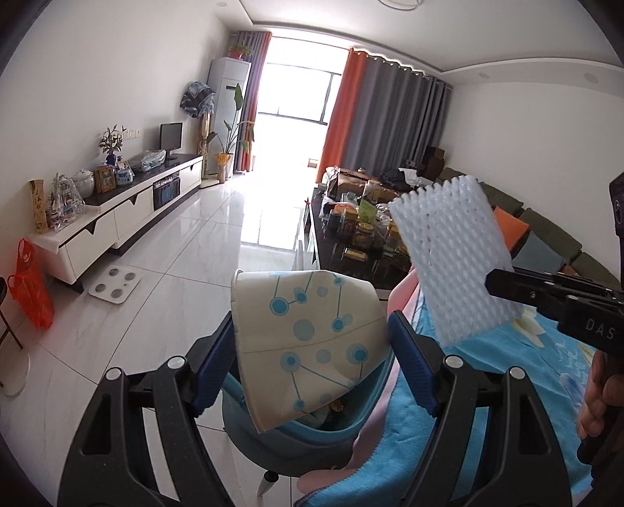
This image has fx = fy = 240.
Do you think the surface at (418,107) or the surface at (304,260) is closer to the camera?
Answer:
the surface at (304,260)
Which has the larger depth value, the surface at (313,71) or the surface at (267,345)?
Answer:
the surface at (313,71)
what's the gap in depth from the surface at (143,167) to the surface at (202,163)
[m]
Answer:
1.15m
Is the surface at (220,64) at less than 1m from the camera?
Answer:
no
